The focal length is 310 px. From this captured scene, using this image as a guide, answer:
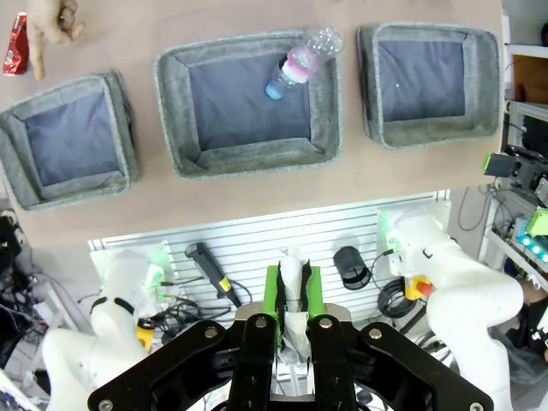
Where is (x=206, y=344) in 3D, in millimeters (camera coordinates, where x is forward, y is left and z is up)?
(98, 24, -46)

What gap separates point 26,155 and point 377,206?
2.846ft

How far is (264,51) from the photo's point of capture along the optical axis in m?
0.488

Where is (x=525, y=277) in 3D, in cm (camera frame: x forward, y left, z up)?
(175.3, -185.1, -50.7)

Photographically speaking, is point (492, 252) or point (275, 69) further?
point (492, 252)

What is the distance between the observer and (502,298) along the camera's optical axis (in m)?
0.500

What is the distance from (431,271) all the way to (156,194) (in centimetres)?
64.1

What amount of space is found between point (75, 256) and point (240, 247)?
1.387m

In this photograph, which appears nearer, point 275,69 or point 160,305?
point 275,69

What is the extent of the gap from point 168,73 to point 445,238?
28.12 inches

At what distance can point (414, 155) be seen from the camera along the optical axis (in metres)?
0.605

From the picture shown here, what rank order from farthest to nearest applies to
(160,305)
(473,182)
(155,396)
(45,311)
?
1. (45,311)
2. (160,305)
3. (473,182)
4. (155,396)

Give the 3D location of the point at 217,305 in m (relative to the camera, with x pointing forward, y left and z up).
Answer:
(0.889, 0.179, -0.285)

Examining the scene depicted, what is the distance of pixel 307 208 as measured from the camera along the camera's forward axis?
2.083ft

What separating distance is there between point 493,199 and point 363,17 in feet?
5.966

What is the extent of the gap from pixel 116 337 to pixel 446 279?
72.2 centimetres

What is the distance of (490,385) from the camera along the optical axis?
0.423 m

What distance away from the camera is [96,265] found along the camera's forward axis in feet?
2.621

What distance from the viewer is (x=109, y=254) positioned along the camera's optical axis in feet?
2.611

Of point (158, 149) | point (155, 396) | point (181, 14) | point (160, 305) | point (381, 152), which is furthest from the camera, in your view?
point (160, 305)

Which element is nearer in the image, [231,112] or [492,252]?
[231,112]

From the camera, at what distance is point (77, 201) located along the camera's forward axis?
505mm

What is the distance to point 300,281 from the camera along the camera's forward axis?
13.8cm
